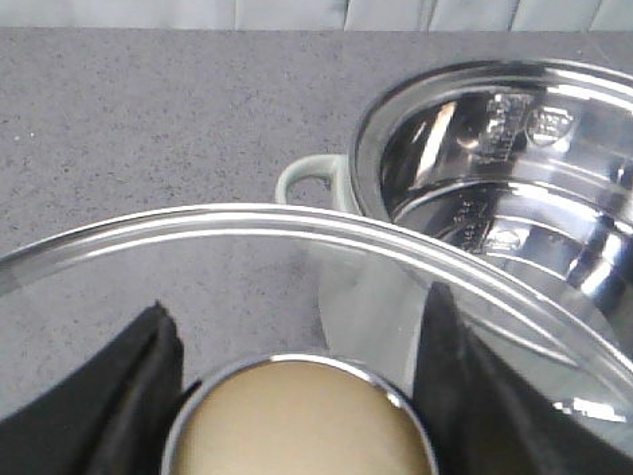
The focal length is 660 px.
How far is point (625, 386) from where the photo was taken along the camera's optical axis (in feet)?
0.57

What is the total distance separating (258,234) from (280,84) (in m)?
0.44

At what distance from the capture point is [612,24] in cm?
74.6

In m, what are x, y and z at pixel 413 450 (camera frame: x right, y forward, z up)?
(0.014, 0.099, -0.031)

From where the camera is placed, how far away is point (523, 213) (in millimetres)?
441

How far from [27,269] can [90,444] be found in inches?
4.30

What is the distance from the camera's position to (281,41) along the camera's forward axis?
672mm

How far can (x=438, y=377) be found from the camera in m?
0.11

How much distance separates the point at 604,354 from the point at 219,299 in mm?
283

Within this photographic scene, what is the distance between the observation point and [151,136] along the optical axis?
54.2cm

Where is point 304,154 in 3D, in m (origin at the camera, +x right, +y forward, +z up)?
(-0.010, 0.542, 0.069)

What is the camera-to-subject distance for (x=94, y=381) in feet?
0.29

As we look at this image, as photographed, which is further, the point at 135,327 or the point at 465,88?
the point at 465,88

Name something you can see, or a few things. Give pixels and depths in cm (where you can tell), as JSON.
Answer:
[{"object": "pot", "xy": [581, 228], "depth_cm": 43.1}, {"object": "glass lid", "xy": [219, 296]}]

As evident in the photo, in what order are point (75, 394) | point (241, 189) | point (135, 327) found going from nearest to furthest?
point (75, 394) → point (135, 327) → point (241, 189)

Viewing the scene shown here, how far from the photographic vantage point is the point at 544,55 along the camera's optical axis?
693 millimetres

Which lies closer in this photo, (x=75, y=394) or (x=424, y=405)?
(x=75, y=394)

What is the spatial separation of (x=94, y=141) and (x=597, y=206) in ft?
1.24
